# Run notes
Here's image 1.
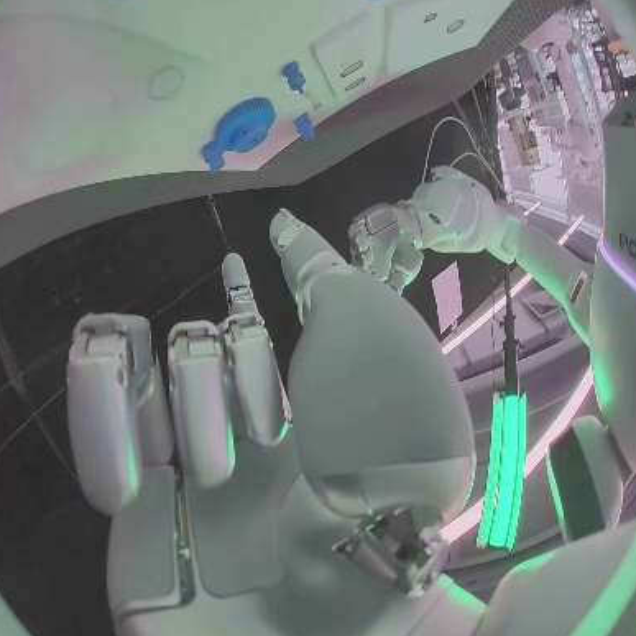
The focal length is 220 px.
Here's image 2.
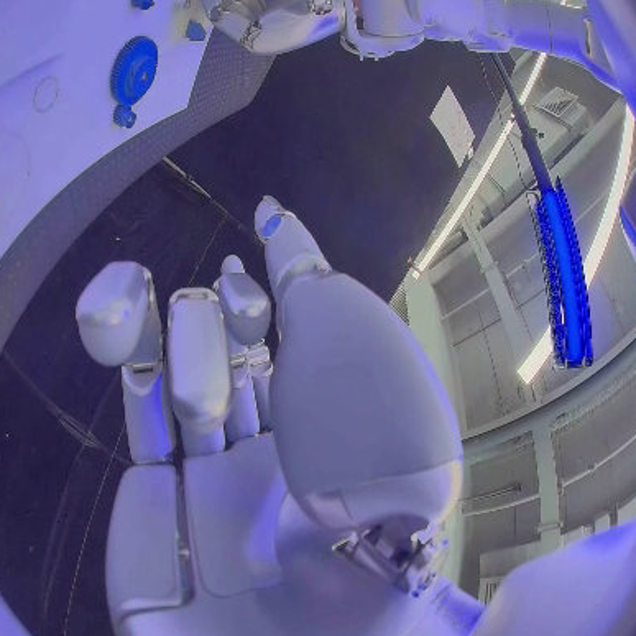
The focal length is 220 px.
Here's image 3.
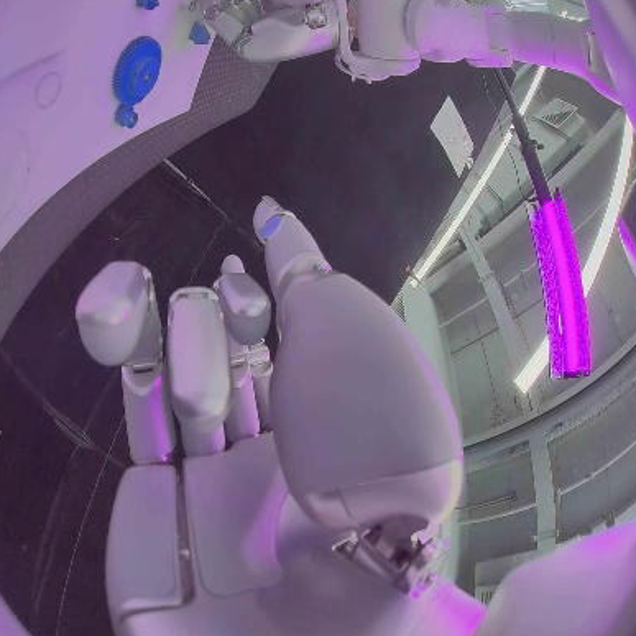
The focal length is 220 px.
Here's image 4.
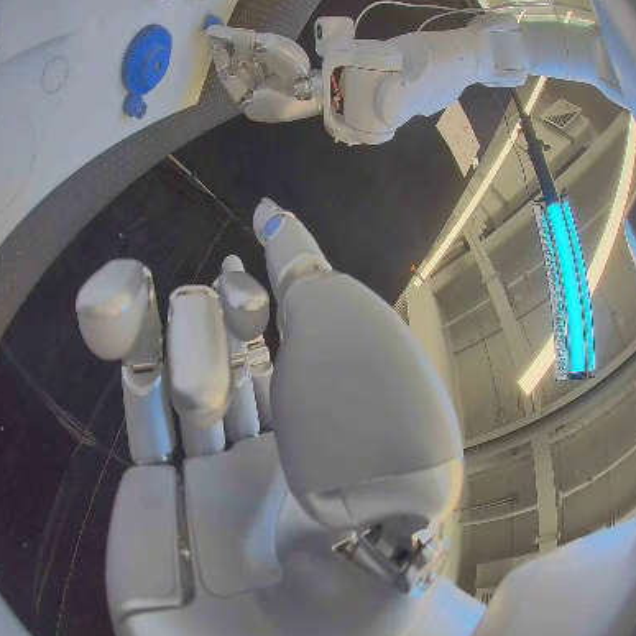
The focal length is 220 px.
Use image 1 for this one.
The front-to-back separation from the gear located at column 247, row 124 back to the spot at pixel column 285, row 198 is 76.7 centimetres.
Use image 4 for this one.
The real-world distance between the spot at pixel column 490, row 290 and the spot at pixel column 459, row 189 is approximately 151.3 centimetres.
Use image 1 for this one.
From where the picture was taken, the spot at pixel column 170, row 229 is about 68.1 centimetres away.
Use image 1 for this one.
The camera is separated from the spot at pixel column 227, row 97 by 12.8 centimetres.
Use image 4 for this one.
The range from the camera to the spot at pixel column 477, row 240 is 221.7 centimetres.
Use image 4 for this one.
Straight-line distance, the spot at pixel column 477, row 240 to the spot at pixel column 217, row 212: 275.0 centimetres.
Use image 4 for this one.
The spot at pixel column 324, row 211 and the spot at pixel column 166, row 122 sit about 83.2 centimetres from each other.
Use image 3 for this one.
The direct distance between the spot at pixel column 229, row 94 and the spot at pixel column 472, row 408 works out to 315.2 centimetres.
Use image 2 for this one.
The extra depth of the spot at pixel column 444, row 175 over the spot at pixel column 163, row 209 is 32.5 centimetres.
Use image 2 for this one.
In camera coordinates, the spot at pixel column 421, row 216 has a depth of 109.7 centimetres.
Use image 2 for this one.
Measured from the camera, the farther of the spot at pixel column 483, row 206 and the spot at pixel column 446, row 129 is the spot at pixel column 483, row 206.
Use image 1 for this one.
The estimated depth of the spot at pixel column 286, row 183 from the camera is 60.4 centimetres.
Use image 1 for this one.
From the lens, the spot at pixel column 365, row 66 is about 16.2 centimetres away.
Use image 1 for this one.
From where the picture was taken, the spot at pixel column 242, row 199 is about 88.2 centimetres away.
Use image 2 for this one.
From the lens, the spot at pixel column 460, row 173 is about 101.9 centimetres away.
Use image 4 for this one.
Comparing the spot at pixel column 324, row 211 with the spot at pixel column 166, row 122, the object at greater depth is the spot at pixel column 324, row 211.
